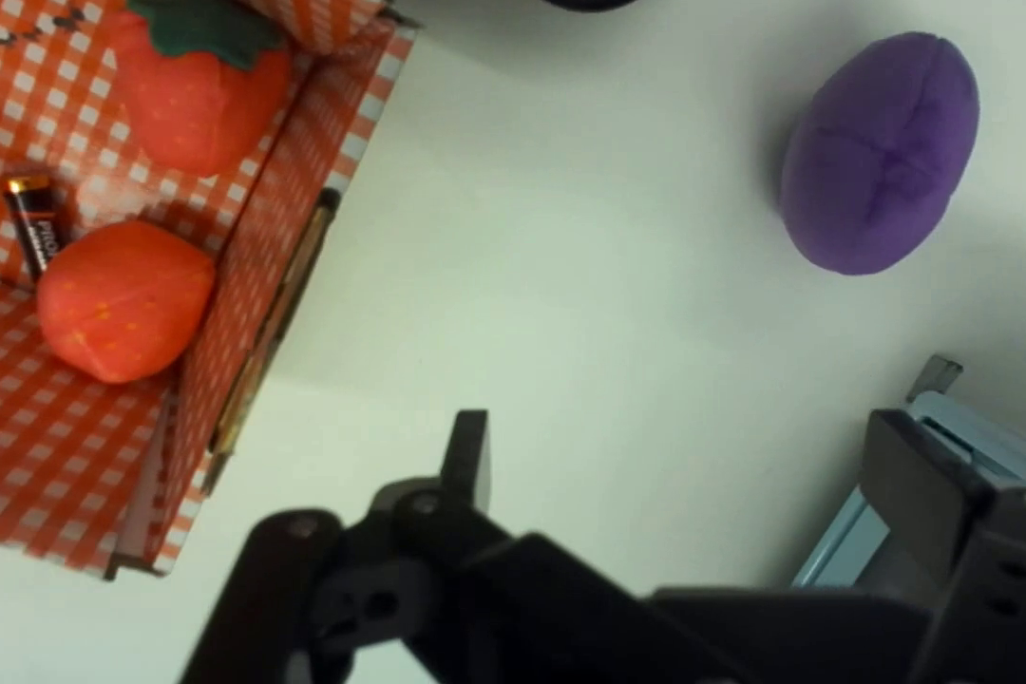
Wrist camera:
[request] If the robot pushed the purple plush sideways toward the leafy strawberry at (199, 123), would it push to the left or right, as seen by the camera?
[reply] left
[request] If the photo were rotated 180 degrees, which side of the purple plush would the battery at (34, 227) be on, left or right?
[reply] right
